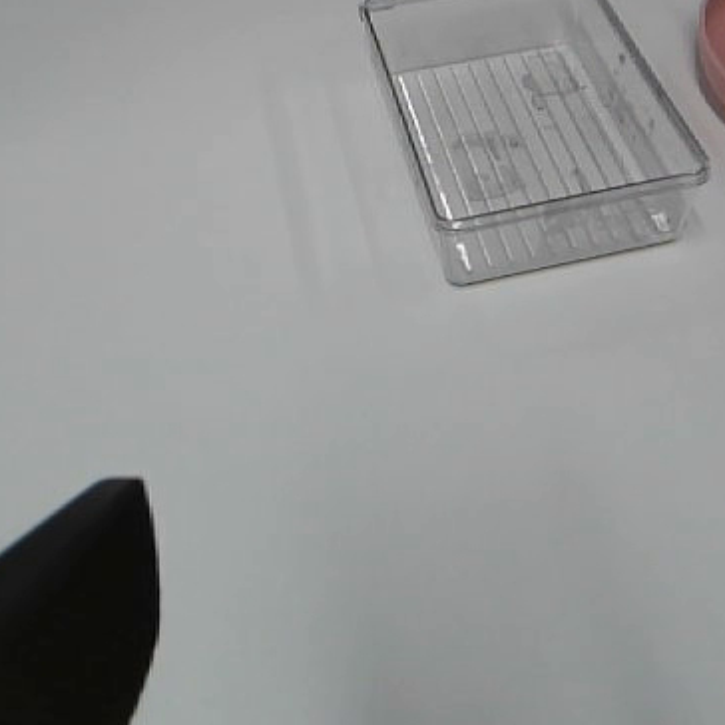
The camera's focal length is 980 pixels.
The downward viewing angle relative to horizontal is 53 degrees.
